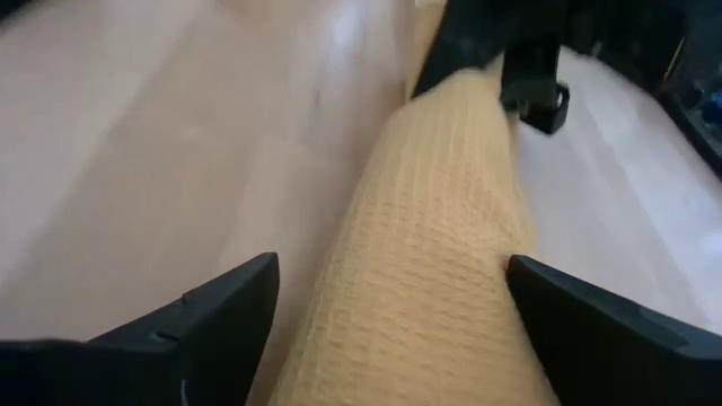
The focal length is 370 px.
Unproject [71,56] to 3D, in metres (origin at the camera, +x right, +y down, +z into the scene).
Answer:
(-0.108, -0.055, 0.135)

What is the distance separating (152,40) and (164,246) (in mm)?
102

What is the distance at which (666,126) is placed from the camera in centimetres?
56.9

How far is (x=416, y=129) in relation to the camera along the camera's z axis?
15.2 centimetres

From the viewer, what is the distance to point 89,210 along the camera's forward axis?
108mm

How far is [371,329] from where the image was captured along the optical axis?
88mm

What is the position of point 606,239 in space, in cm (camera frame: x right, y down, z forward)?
(17.0, 2.4, 25.2)

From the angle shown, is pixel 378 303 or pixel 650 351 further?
pixel 378 303

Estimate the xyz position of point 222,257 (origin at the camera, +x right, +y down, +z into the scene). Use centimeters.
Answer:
(-4.5, 1.7, 11.8)

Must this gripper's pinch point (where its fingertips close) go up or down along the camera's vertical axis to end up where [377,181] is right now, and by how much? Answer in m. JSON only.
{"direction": "up", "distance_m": 0.027}

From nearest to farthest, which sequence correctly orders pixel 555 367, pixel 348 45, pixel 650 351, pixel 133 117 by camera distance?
pixel 650 351 → pixel 555 367 → pixel 133 117 → pixel 348 45

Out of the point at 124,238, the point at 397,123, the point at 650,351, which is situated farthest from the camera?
the point at 397,123

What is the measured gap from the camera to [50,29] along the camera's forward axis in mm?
137

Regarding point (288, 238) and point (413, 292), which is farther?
point (288, 238)

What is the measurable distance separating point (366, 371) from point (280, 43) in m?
0.182

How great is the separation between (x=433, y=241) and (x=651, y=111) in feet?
2.222

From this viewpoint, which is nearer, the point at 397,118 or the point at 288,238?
the point at 288,238

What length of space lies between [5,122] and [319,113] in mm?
116

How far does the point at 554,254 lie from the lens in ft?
0.690

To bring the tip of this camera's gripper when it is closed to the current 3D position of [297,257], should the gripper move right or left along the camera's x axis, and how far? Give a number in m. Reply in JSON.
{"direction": "left", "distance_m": 0.034}

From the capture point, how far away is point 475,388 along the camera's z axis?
83 mm

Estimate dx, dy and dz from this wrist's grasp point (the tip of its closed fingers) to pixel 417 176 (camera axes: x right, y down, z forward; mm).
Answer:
(9, -29, 19)

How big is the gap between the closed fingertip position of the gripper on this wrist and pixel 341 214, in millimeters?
49

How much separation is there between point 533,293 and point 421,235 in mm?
34

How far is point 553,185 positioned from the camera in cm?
26.0

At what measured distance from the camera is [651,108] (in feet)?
1.966

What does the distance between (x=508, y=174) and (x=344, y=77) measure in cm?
11.4
